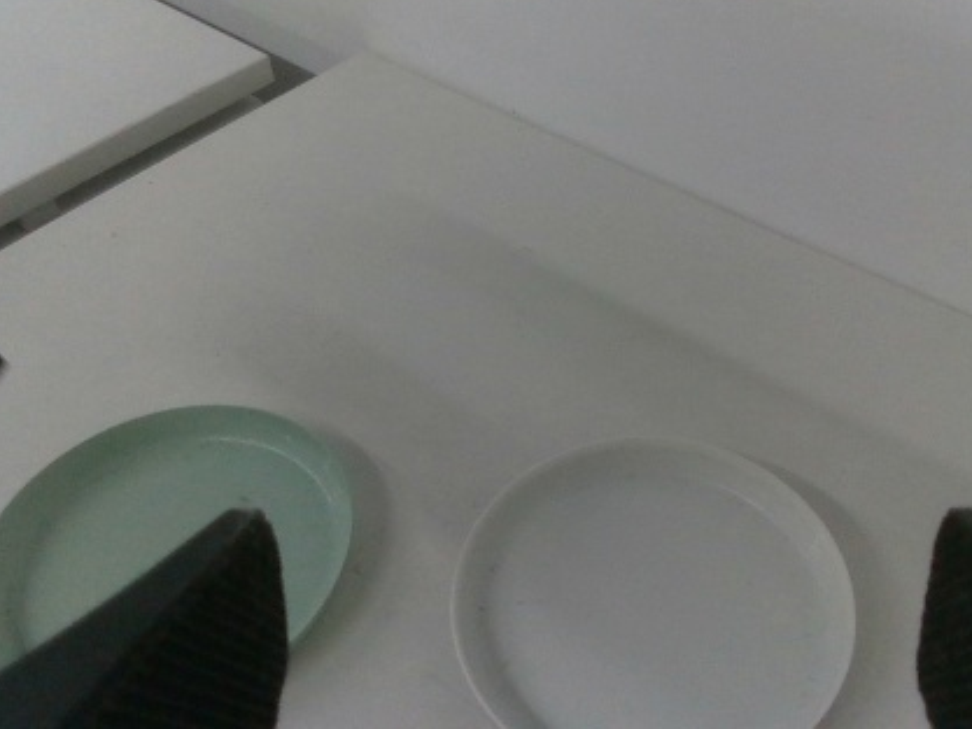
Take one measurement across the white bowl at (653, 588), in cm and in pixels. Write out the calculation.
Real size ≈ 19.2 cm
Edges: (455, 584), (851, 584)
Size in pixels = 851 - 455 = 396 px
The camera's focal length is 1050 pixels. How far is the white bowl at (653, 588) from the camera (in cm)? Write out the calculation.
Depth = focal length × real size / size in pixels = 1050 × 19.2 / 396 = 50.9 cm
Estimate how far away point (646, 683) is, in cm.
49.1
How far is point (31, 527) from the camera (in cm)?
55.7
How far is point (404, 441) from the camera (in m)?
0.597
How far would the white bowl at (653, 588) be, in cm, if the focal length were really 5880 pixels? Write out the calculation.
Depth = focal length × real size / size in pixels = 5880 × 19.2 / 396 = 285.1 cm
